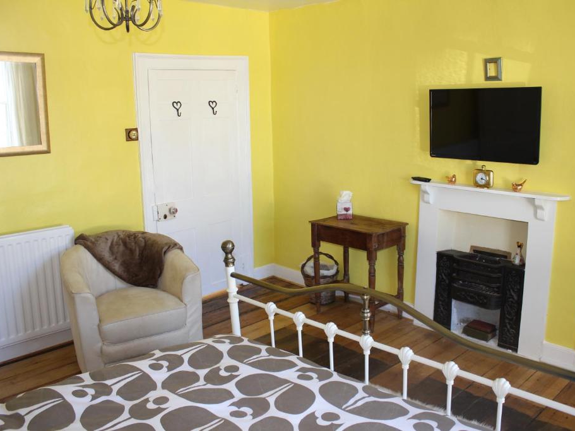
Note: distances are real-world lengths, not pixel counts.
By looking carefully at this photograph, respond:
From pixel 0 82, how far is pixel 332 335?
2.73 metres

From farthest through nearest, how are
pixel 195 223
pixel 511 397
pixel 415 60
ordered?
pixel 195 223 > pixel 415 60 > pixel 511 397

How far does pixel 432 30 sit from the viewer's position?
13.3 feet

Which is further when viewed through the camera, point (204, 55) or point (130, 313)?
point (204, 55)

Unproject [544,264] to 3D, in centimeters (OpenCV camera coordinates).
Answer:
(163, 31, 366)

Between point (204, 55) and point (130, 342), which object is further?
point (204, 55)

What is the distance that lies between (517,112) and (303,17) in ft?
7.05

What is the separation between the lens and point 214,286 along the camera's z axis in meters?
5.19

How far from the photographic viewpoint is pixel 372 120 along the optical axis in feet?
15.0

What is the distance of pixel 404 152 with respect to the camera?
4.37 metres

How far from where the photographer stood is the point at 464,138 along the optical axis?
3885 mm

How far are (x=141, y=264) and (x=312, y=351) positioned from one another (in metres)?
1.34

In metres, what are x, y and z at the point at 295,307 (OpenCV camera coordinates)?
(0.07, 0.76, 4.84)

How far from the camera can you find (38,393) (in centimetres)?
224

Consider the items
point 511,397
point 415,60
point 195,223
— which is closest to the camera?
point 511,397

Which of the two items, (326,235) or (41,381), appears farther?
(326,235)

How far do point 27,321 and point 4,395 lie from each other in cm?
57

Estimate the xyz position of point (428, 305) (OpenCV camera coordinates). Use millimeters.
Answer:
(1069, 682, 4370)

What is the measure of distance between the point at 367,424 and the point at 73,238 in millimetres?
2854

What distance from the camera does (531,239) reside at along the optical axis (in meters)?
3.69

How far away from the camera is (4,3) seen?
369cm

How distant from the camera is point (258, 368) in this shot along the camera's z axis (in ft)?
7.96

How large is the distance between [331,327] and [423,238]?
6.67 feet
